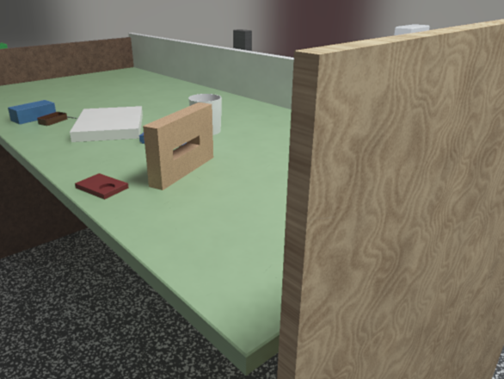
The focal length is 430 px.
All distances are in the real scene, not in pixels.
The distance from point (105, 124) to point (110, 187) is 0.329 metres.
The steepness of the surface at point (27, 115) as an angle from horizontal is 90 deg.
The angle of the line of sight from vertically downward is 64 deg.
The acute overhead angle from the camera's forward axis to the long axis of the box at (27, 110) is 38 deg.
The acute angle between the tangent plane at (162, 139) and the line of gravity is 0 deg.
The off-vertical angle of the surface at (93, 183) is 90 deg.
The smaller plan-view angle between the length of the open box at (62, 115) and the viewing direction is 25 deg.
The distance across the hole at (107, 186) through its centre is 0.028 metres.
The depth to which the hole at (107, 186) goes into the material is 0.006 metres.
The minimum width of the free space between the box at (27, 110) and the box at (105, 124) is 0.092 metres.
